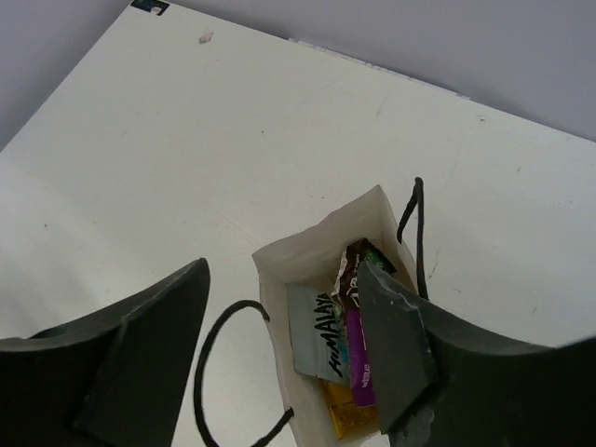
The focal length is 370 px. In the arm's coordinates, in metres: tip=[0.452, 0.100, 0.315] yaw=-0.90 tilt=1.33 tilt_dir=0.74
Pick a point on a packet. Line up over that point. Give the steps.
Packet: at (319, 346)
Going straight down, the gripper lands at: (342, 328)
Error right in the image ≈ -0.015 m
Error up in the image ≈ -0.014 m
Image right, in the arm's axes = (cos(yaw), sin(yaw)) = (cos(-0.90), sin(-0.90)) = (0.622, -0.783)
Image up, in the arm's axes = (-sin(yaw), cos(yaw)) = (0.783, 0.622)
Move = error right × image right + error up × image up = -0.015 × (0.622, -0.783) + (-0.014) × (0.783, 0.622) = (-0.020, 0.003) m
Target = tip + move = (0.452, 0.100) + (-0.020, 0.003) = (0.432, 0.103) m
Distance to move = √((-0.020)² + 0.003²) = 0.02022 m
Lined up before the move (within 0.02 m)? 0.02022 ≥ 0.02, so no
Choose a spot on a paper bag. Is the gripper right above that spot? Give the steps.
Paper bag: at (304, 258)
Going straight down, the gripper lands at: (342, 328)
Error right in the image ≈ -0.020 m
Error up in the image ≈ 0.046 m
Image right, in the arm's axes = (cos(yaw), sin(yaw)) = (cos(-0.90), sin(-0.90)) = (0.622, -0.783)
Image up, in the arm's axes = (-sin(yaw), cos(yaw)) = (0.783, 0.622)
Move = error right × image right + error up × image up = -0.020 × (0.622, -0.783) + 0.046 × (0.783, 0.622) = (0.024, 0.044) m
Target = tip + move = (0.452, 0.100) + (0.024, 0.044) = (0.476, 0.144) m
Distance to move = √(0.024² + 0.044²) = 0.050 m
Lined up (within 0.02 m)? 0.050 ≥ 0.02, so no
